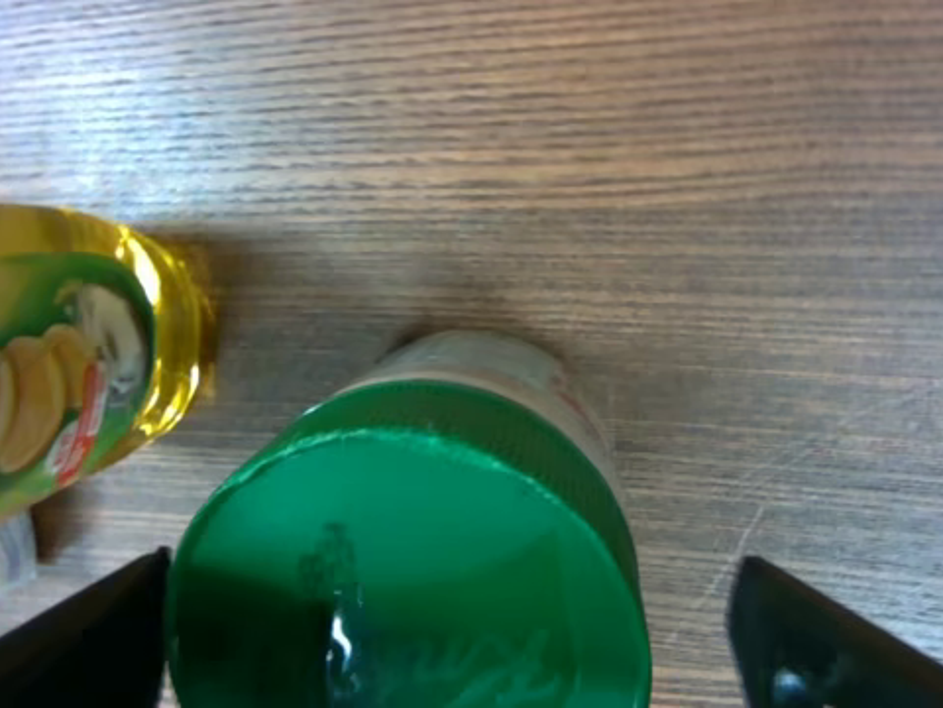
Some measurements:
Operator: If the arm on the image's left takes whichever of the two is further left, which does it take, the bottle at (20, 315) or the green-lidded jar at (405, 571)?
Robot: The bottle.
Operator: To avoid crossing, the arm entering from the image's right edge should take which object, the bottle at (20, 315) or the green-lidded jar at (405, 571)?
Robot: The green-lidded jar.
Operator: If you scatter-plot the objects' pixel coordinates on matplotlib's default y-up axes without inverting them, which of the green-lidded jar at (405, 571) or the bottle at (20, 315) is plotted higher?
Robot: The green-lidded jar.
